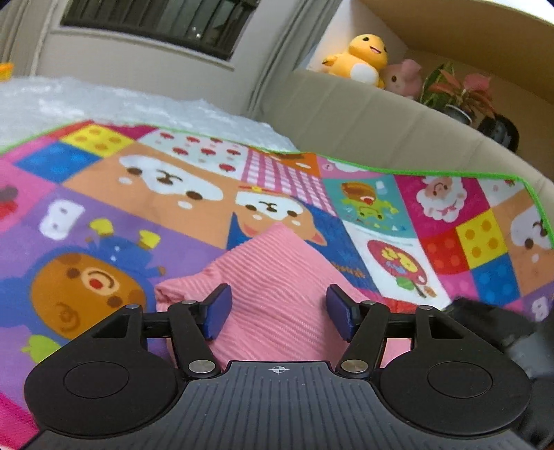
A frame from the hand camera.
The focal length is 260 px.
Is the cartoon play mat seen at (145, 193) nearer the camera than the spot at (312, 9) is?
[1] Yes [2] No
1
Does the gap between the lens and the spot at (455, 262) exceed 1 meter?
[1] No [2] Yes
1
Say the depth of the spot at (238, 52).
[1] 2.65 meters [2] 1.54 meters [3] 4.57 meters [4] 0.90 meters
2
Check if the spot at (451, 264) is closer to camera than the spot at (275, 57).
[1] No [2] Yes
2
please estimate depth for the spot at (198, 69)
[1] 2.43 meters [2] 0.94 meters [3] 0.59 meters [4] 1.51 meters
4
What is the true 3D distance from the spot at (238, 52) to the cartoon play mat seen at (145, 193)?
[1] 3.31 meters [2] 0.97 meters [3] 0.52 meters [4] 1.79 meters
4
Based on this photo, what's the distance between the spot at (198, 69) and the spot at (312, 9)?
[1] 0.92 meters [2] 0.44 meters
1
